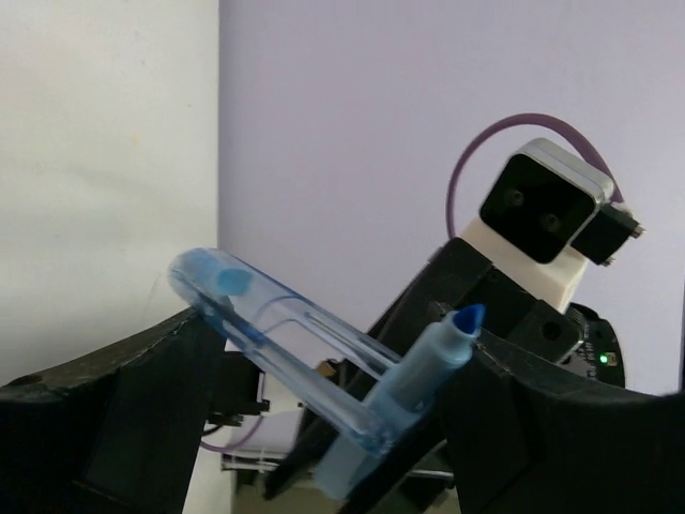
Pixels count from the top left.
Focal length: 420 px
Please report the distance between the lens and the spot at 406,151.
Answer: Somewhere near 77.2 cm.
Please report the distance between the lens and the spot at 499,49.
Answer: Somewhere near 74.7 cm.
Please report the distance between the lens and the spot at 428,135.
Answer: Somewhere near 76.7 cm.
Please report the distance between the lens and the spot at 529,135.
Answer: Somewhere near 74.9 cm.
